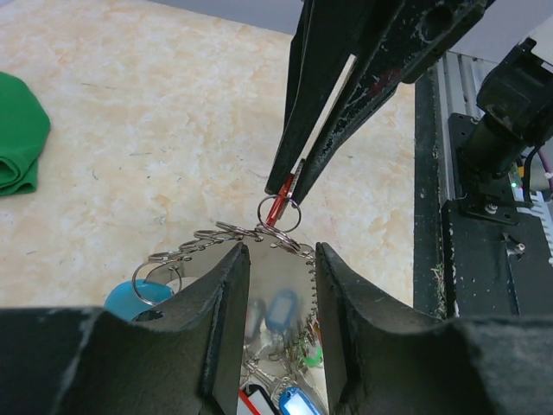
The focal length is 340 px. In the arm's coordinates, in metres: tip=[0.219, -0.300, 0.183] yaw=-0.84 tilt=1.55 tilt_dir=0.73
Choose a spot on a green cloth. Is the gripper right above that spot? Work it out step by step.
Green cloth: pixel (23, 120)
Spot straight below the gripper: (270, 352)
Gap right in the picture ≈ -0.291 m
Gap up in the picture ≈ 0.234 m
Picture right, in the arm's axes = (cos(yaw), sin(yaw)) = (cos(-0.84), sin(-0.84)) = (0.667, -0.745)
Picture up, in the arm's axes = (-sin(yaw), cos(yaw)) = (0.745, 0.667)
Move = gap right · picture right + gap up · picture up = -0.291 · (0.667, -0.745) + 0.234 · (0.745, 0.667) = (-0.020, 0.373) m
Goal = tip + move = (0.219, -0.300) + (-0.020, 0.373) = (0.199, 0.073) m
Length of the move = √((-0.020)² + 0.373²) = 0.374 m
Lined up (within 0.02 m)? 0.374 ≥ 0.02, so no
